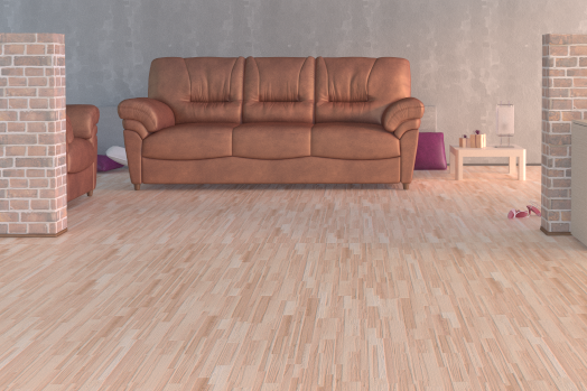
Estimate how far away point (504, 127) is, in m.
7.88
